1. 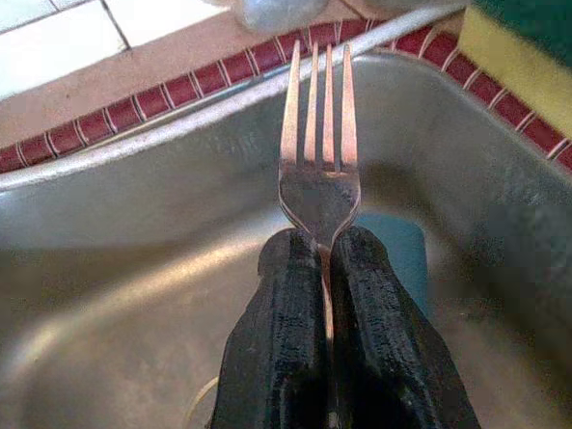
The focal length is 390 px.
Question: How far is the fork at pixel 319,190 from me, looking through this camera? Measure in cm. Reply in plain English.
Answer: The fork at pixel 319,190 appears at a camera distance of 11.0 cm.

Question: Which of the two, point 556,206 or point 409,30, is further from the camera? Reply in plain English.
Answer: Of the pair point 556,206 and point 409,30, the one farther out is point 409,30.

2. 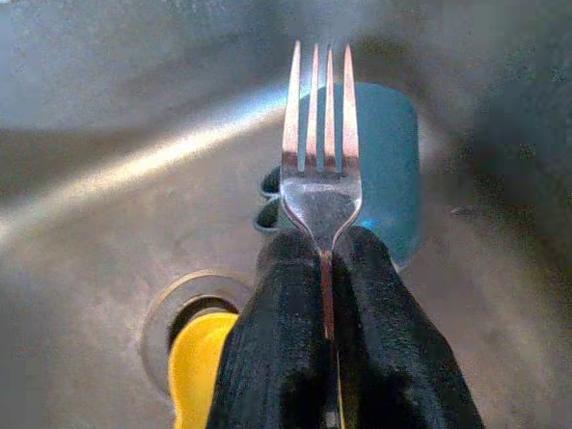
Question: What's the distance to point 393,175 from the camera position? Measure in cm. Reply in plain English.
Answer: The picture puts point 393,175 at a depth of 18.2 cm.

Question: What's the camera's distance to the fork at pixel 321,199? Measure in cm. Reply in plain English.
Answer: From the viewpoint of this photo, the fork at pixel 321,199 is 10.8 cm away.

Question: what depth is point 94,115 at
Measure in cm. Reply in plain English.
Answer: In this image, the depth of point 94,115 is roughly 24.3 cm.

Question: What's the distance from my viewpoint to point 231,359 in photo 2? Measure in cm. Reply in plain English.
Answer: Along the camera's viewing axis, point 231,359 in photo 2 is 6.0 cm out.

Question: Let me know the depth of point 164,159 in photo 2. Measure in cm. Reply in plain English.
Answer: From where the picture was taken, point 164,159 in photo 2 is about 28.5 cm away.

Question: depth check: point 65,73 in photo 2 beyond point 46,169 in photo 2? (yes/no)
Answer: No

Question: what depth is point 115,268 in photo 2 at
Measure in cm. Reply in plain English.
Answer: Judging by eye, point 115,268 in photo 2 is 27.9 cm from the camera.

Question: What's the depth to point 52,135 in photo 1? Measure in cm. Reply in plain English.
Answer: The estimated depth of point 52,135 in photo 1 from the camera is 23.8 cm.

